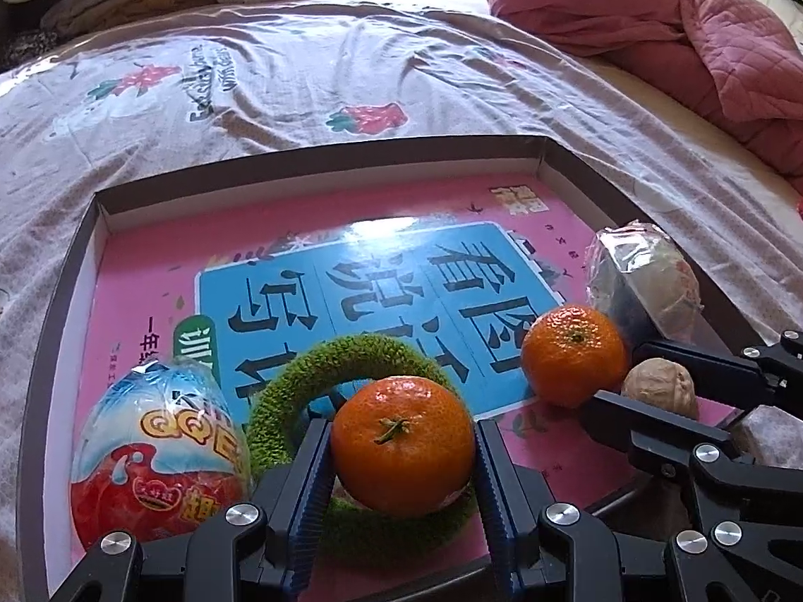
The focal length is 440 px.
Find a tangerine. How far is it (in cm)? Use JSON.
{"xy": [404, 447], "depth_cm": 9.8}
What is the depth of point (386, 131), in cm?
32.6
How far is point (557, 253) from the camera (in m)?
0.23
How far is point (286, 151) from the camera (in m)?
0.23
